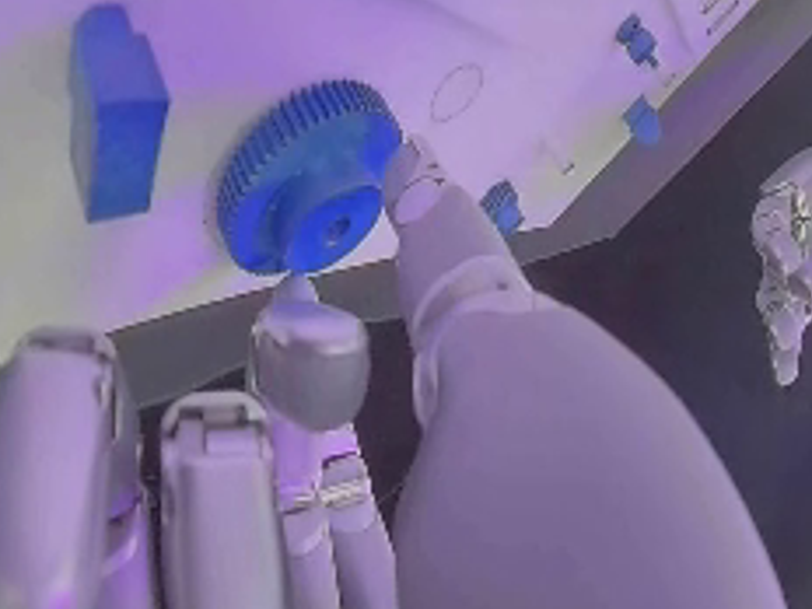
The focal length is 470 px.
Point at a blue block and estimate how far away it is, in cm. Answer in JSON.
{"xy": [120, 106], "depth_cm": 5.7}
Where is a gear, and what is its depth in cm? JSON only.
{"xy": [316, 173], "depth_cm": 12.2}
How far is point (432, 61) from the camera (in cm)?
13.7
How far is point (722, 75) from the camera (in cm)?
36.0
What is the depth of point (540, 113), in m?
0.217
